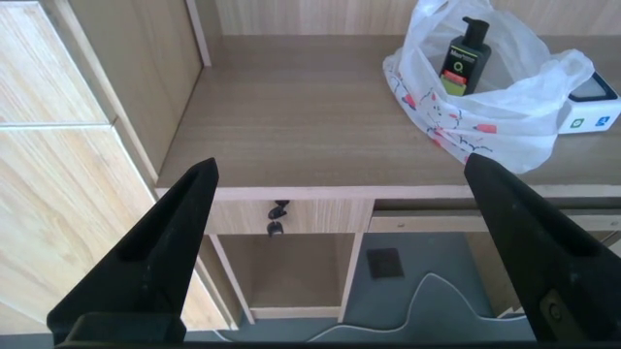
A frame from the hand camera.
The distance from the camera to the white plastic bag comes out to 40cm.
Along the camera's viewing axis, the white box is 50cm out.
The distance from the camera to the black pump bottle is 52cm.
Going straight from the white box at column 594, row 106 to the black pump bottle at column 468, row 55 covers 21cm.
